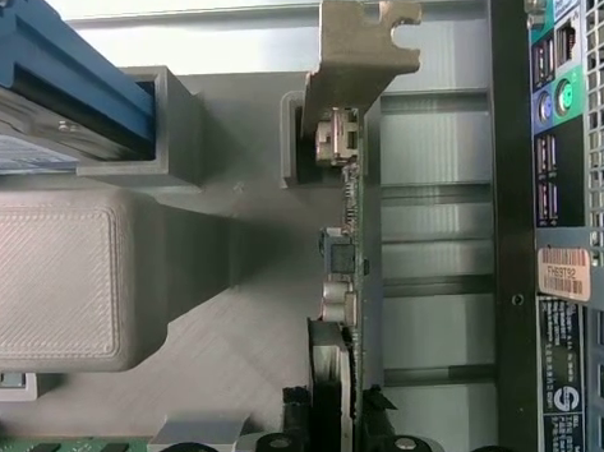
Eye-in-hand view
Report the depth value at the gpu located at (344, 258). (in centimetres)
about 14.4 cm

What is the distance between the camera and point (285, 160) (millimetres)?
about 178 mm

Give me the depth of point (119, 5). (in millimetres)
about 227 mm

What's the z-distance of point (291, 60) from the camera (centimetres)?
about 22.2 cm

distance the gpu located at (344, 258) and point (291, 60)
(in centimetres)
about 11.4 cm

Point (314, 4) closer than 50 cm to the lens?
yes

